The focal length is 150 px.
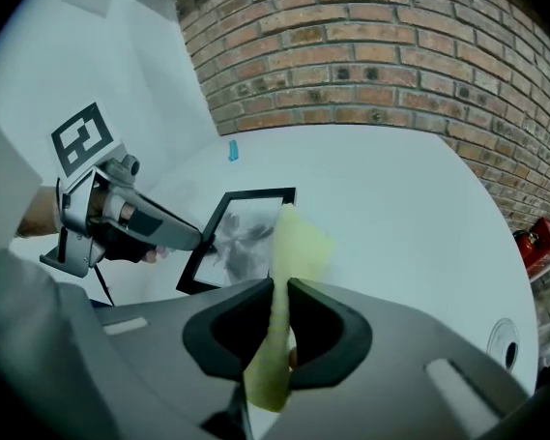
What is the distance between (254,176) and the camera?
0.258 m

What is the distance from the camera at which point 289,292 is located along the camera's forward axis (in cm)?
10.1

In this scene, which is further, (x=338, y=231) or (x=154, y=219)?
(x=338, y=231)

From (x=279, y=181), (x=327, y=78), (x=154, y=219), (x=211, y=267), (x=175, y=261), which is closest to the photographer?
(x=154, y=219)

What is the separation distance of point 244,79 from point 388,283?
60.2 cm

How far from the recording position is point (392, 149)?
0.740 ft

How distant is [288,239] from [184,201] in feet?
0.798

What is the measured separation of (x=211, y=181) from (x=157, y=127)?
331mm

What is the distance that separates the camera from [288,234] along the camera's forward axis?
131 mm

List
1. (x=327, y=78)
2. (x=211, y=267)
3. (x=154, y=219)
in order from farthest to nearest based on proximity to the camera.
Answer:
(x=327, y=78) → (x=211, y=267) → (x=154, y=219)

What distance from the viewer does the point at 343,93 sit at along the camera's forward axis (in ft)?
0.956

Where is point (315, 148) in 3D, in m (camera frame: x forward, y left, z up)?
(0.282, -0.087, 0.154)

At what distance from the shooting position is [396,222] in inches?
5.27

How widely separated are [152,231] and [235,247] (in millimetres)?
86

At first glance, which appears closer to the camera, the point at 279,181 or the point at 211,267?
the point at 211,267

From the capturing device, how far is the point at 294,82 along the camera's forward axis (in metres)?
0.315

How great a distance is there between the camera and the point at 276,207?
18.1 centimetres

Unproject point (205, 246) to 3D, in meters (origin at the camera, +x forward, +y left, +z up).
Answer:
(0.166, 0.083, -0.032)

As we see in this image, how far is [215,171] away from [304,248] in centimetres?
28.8

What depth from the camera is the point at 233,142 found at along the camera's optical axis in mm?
420

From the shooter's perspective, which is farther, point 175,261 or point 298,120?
point 298,120

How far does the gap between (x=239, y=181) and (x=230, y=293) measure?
0.709 feet

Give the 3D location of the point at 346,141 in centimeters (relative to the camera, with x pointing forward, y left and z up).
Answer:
(27.8, -16.2, 17.7)
